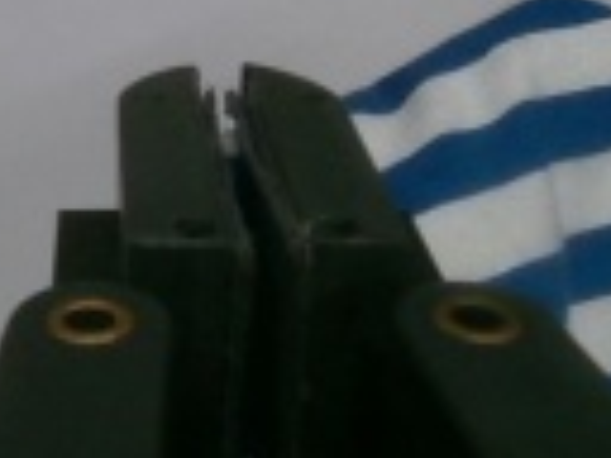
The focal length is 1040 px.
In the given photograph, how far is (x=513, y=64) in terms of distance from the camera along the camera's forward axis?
5.31 inches

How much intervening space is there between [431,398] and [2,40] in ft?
0.91

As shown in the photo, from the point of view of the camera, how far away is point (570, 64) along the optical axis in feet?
0.45

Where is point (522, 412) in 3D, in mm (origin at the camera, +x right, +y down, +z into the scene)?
(13, 11, 68)

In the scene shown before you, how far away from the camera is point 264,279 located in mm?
91

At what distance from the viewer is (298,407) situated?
0.273 feet

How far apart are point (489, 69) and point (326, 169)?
1.91 inches

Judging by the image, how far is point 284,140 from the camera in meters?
0.10

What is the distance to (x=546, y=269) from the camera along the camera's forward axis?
0.414 ft

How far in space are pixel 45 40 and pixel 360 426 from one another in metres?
0.27

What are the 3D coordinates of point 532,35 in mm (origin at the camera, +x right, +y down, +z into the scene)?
(28, -25, 138)

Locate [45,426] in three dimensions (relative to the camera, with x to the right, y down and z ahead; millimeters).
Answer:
(-16, 12, 62)

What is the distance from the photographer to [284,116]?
0.345ft

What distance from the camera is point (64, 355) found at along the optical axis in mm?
69

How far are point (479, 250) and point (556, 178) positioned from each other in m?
0.01

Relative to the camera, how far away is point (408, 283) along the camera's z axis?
0.08m
